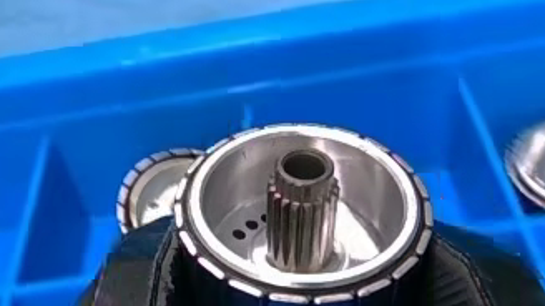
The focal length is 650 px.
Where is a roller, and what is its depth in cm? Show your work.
Pixel: (304, 228)
Edge pixels: (185, 256), (424, 256)
Span in pixels = 424 - 185 = 239 px
Real span: about 3.0 cm
Depth = focal length * real span / span in pixels = 650 * 3.0 / 239 = 8.2 cm
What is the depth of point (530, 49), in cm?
15.2
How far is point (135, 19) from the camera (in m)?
0.279
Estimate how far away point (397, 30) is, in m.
0.152
